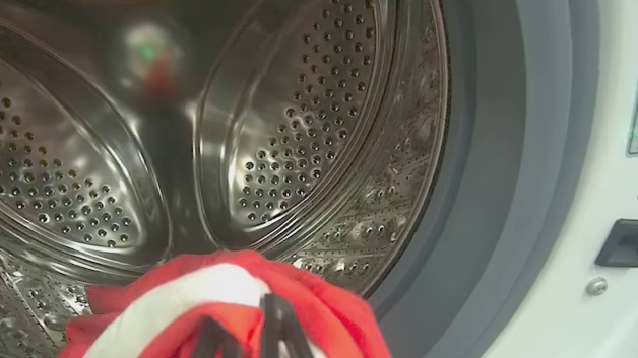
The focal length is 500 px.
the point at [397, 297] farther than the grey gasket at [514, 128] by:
0.062 meters
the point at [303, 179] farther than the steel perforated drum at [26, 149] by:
0.090 meters
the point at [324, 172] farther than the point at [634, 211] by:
0.355 meters
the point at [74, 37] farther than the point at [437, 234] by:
0.221 meters
